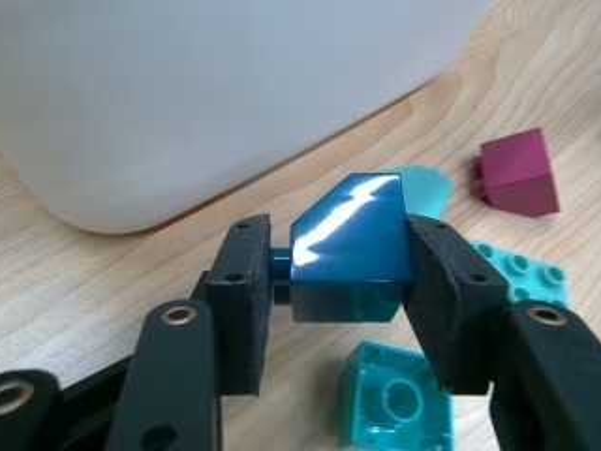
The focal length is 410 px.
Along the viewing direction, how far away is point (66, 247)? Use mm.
~158 mm
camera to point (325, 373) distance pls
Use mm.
~150 mm
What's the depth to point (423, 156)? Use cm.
~22 cm
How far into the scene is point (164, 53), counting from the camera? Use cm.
~10 cm
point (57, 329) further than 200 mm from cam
no
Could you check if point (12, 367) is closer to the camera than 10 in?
yes
